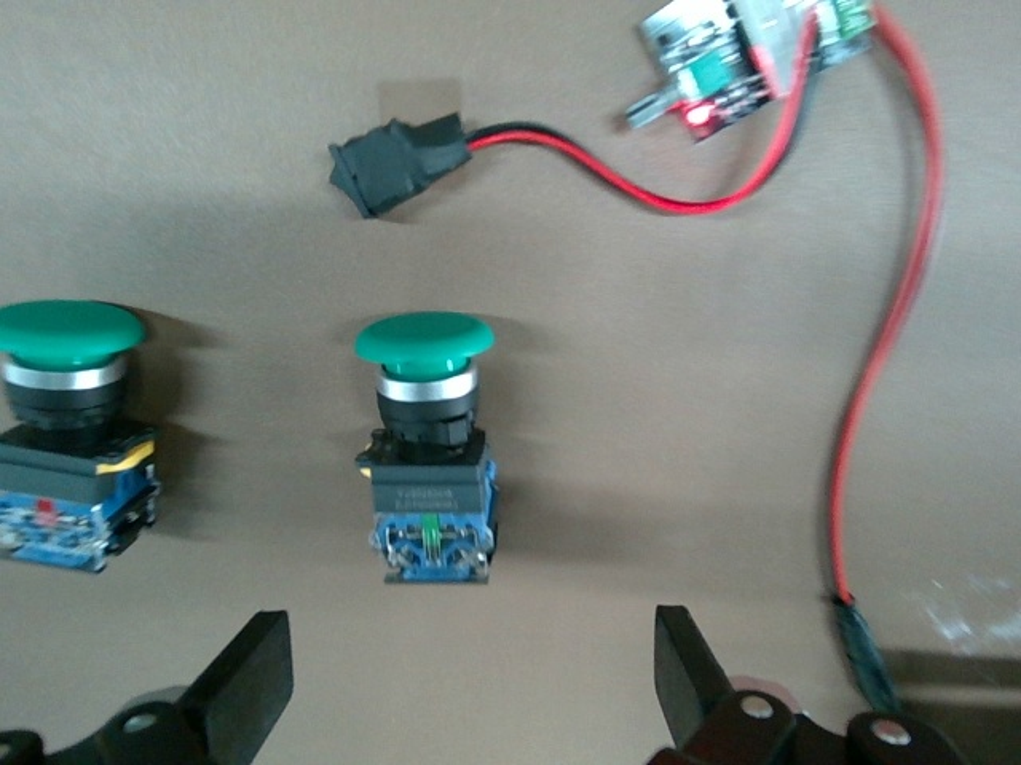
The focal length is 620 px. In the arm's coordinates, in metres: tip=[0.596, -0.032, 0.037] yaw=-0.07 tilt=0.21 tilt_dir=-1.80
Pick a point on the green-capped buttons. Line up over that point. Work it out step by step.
Green-capped buttons: at (423, 453)
Where the gripper would land: (484, 570)
Error right in the image: about -0.017 m
Error up in the image: about 0.038 m
Image right, in the arm's axes = (cos(yaw), sin(yaw)) = (cos(-0.07), sin(-0.07)) = (0.998, -0.070)
Image up, in the arm's axes = (-sin(yaw), cos(yaw)) = (0.070, 0.998)
Move = error right * image right + error up * image up = -0.017 * (0.998, -0.070) + 0.038 * (0.070, 0.998) = (-0.014, 0.039) m
New position = tip + move = (0.596, -0.032) + (-0.014, 0.039) = (0.582, 0.007) m
Distance to move = sqrt((-0.014)^2 + 0.039^2) = 0.041 m
Already lined up (within 0.02 m)? 0.041 >= 0.02, so no
